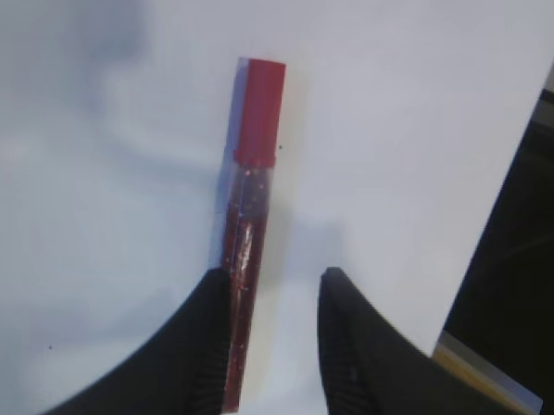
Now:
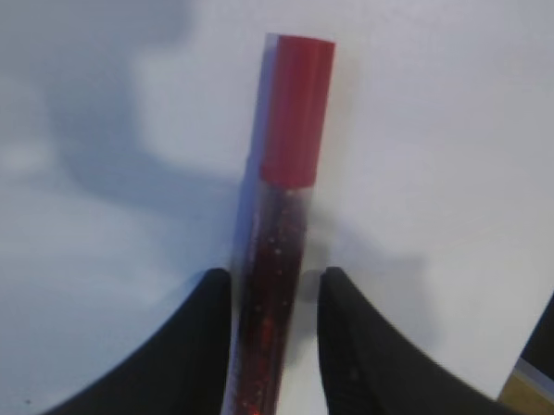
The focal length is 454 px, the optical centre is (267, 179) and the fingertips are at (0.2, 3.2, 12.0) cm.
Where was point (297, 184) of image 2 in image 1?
[262, 165]
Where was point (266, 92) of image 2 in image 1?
[238, 99]
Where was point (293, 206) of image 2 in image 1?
[259, 182]
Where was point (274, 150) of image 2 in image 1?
[244, 140]
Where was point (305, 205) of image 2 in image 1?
[266, 184]
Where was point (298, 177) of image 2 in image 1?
[263, 159]
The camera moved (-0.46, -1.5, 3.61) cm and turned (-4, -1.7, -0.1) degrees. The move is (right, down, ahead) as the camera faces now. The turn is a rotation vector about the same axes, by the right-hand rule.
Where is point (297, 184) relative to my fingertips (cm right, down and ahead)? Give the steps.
Match in image 1: (262, 165)
Lens distortion: small
Without the rotation = (262, 165) rotated by (4, 1.7, 0.1) degrees = (276, 133)
Shift in y = 133 − 184 = -51 px
Pixels from centre = 133 − 179 = -46 px
Depth = (focal length × move down − pixels from centre × move ahead) / shift = (454 × (-1.5) − (-46) × 3.61) / (-51) = (-681 − (-166.06)) / (-51) = -514.94 / (-51) = 10.1 cm
Right of the camera = (x − centre x) × depth / focal length = (297 − 267) × 10.1 / 454 = 0.7 cm
Down from the camera = (y − centre y) × depth / focal length = (184 − 179) × 10.1 / 454 = 0.1 cm
From the fingertips = (right, down, depth) − fingertips = (0.7, 0.1, 10.1) − (0.2, 3.2, 12.0) = (0.5, -3.1, -1.9) cm
Between the fingers? no
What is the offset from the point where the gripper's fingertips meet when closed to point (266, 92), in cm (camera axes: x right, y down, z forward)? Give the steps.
Match in image 1: (238, 99)
Lens distortion: small
Without the rotation = (238, 99) rotated by (4, 1.7, 0.1) degrees = (251, 66)
Shift in y = 66 − 92 = -26 px
Pixels from centre = 66 − 179 = -113 px
Depth = (focal length × move down − pixels from centre × move ahead) / shift = (454 × (-1.5) − (-113) × 3.61) / (-26) = (-681 − (-407.93)) / (-26) = -273.07 / (-26) = 10.5 cm
Right of the camera = (x − centre x) × depth / focal length = (266 − 267) × 10.5 / 454 = 0.0 cm
Down from the camera = (y − centre y) × depth / focal length = (92 − 179) × 10.5 / 454 = -2.0 cm
From the fingertips = (right, down, depth) − fingertips = (0.0, -2.0, 10.5) − (0.2, 3.2, 12.0) = (-0.2, -5.2, -1.5) cm
Between the fingers? no
